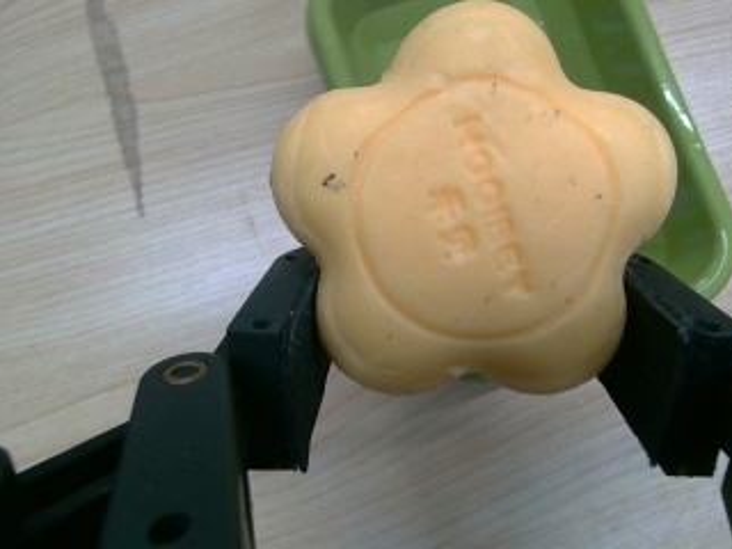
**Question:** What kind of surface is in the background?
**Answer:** It is a light surface with a wood-grain pattern.

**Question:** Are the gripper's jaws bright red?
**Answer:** No, the gripper's jaws are black.

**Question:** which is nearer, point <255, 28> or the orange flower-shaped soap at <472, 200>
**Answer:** The orange flower-shaped soap at <472, 200>

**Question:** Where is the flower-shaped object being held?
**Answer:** Between the gripper's two jaws

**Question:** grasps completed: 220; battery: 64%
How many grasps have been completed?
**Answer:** 220 grasps

